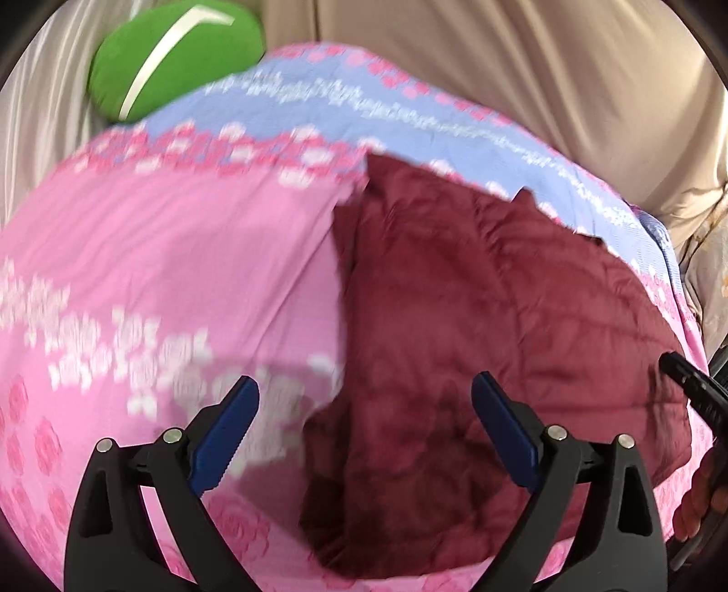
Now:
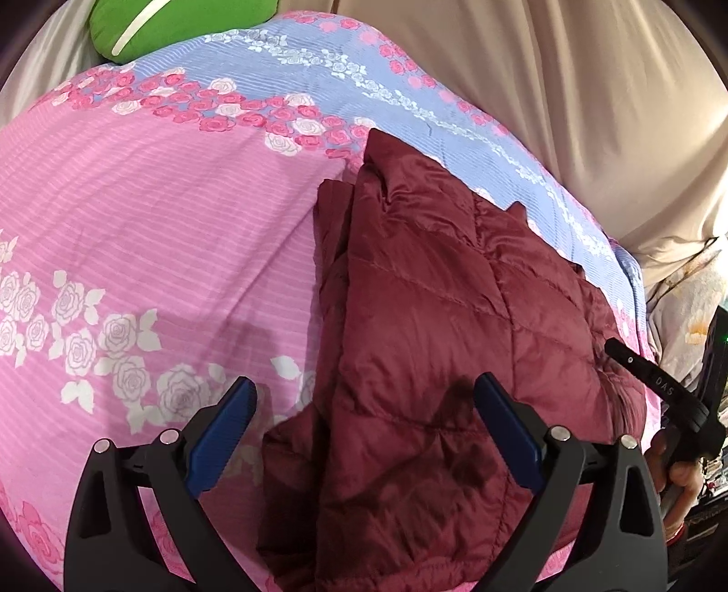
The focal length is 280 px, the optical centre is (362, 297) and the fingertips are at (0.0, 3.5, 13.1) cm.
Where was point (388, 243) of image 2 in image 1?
[389, 256]
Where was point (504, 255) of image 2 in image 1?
[507, 244]
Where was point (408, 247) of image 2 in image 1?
[408, 256]
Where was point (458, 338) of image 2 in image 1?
[459, 327]
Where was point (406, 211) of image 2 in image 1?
[405, 223]
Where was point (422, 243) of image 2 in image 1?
[420, 250]
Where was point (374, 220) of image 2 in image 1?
[376, 238]
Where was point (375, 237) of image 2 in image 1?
[377, 253]
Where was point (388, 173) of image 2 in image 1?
[387, 191]
